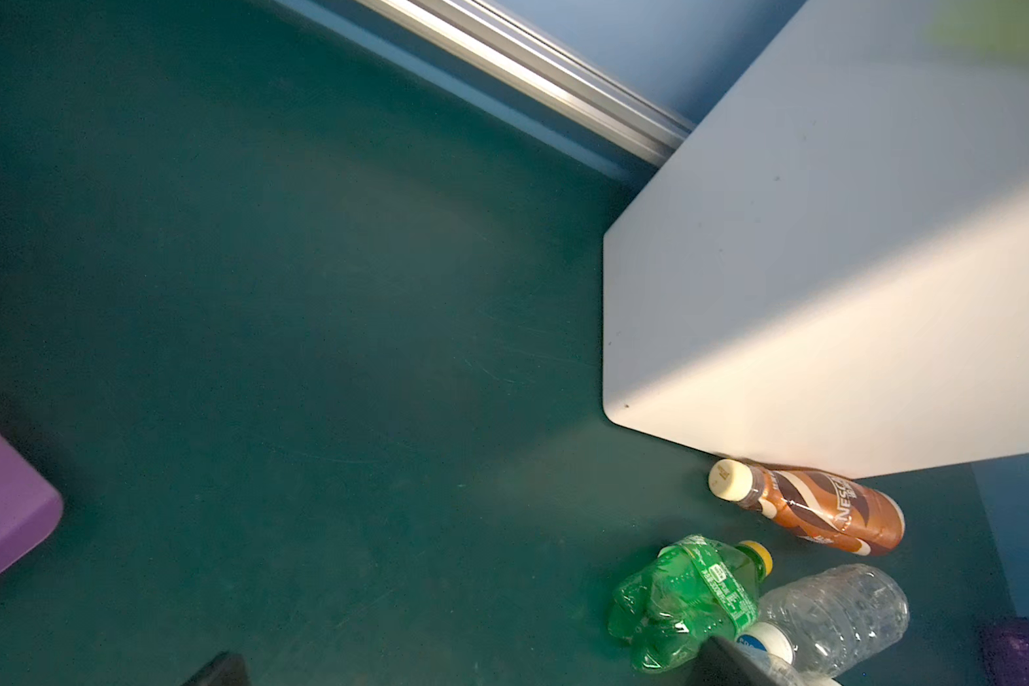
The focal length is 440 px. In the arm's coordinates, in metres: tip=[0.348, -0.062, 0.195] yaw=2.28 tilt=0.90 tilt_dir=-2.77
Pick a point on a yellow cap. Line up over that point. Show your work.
Yellow cap: at (731, 481)
Spot straight below the gripper: (337, 615)
Error right in the picture ≈ 0.305 m
Error up in the picture ≈ 0.088 m
Picture right, in the arm's axes = (cos(yaw), sin(yaw)) = (cos(2.28), sin(2.28)) = (-0.651, 0.759)
Picture up, in the arm's axes = (-sin(yaw), cos(yaw)) = (-0.759, -0.651)
Move = error right · picture right + error up · picture up = 0.305 · (-0.651, 0.759) + 0.088 · (-0.759, -0.651) = (-0.265, 0.174) m
Goal = tip + move = (0.348, -0.062) + (-0.265, 0.174) = (0.083, 0.112) m
Distance to move = √((-0.265)² + 0.174²) = 0.317 m
Lined up before moving (within 0.02 m)? 0.317 ≥ 0.02, so no
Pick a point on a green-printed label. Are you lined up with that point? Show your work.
Green-printed label: at (731, 596)
Spot straight below the gripper: (337, 615)
Error right in the picture ≈ 0.265 m
Error up in the picture ≈ 0.007 m
Picture right, in the arm's axes = (cos(yaw), sin(yaw)) = (cos(2.28), sin(2.28)) = (-0.651, 0.759)
Picture up, in the arm's axes = (-sin(yaw), cos(yaw)) = (-0.759, -0.651)
Move = error right · picture right + error up · picture up = 0.265 · (-0.651, 0.759) + 0.007 · (-0.759, -0.651) = (-0.178, 0.197) m
Goal = tip + move = (0.348, -0.062) + (-0.178, 0.197) = (0.170, 0.135) m
Distance to move = √((-0.178)² + 0.197²) = 0.266 m
Lined up (within 0.02 m)? 0.266 ≥ 0.02, so no
